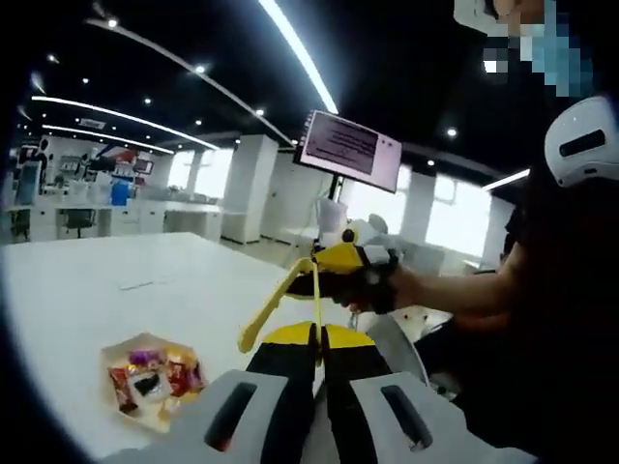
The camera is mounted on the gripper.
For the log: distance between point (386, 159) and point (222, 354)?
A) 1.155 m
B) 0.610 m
A
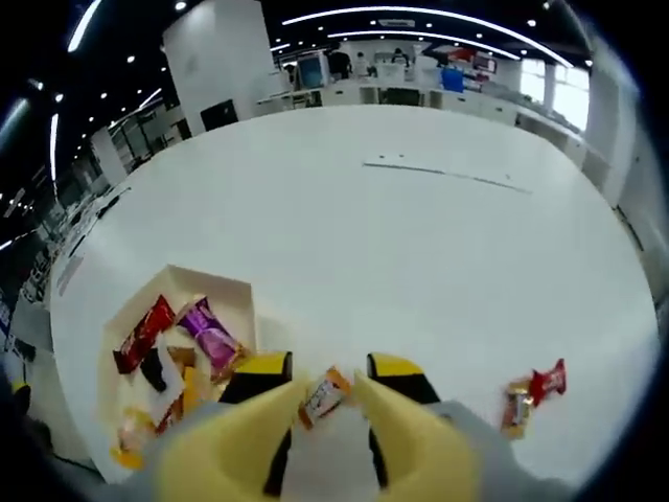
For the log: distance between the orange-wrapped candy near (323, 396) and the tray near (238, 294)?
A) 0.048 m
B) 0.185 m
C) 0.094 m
C
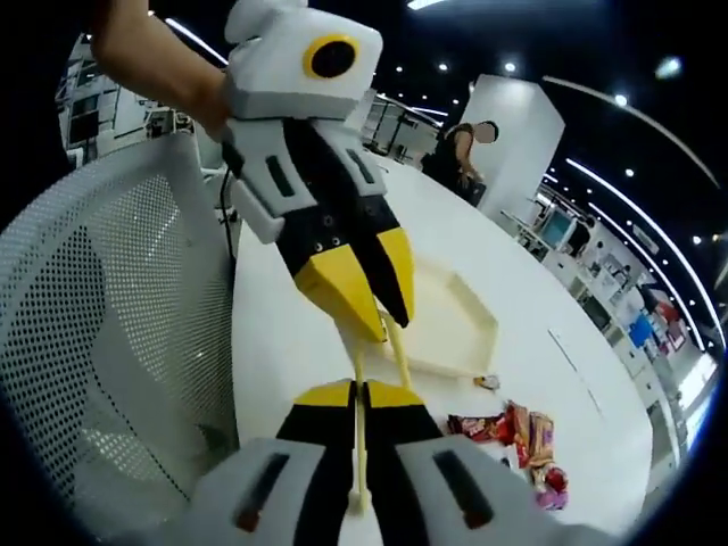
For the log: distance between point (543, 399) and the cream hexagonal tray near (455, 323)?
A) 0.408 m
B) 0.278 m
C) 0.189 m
C
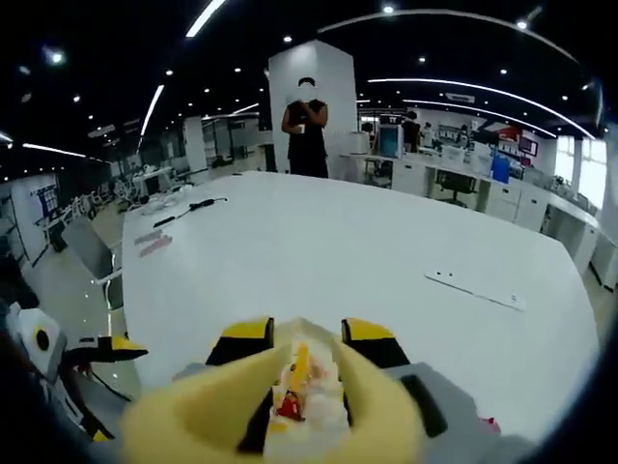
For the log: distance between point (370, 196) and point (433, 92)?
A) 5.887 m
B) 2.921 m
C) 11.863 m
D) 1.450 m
A
